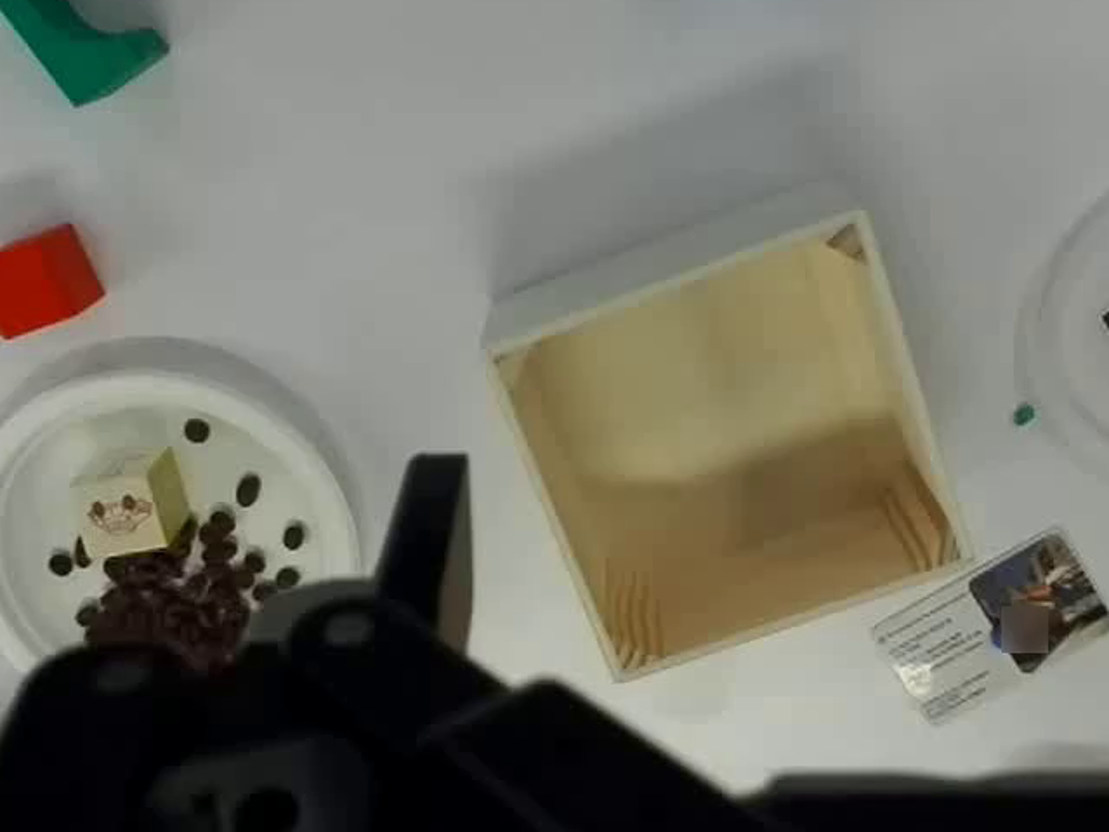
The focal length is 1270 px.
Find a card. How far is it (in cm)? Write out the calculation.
Pixel: (1021, 614)
Endpoints: (901, 679), (1090, 576)
Span in the image = √((1090 − 901)² + (679 − 576)²) = 215 px
Real span ≈ 8.4 cm
Depth = focal length × real span / span in the image = 1270 × 8.4 / 215 = 49.6 cm
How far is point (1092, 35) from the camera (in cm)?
44.1
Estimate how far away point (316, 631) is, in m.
0.115
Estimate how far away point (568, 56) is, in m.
0.444
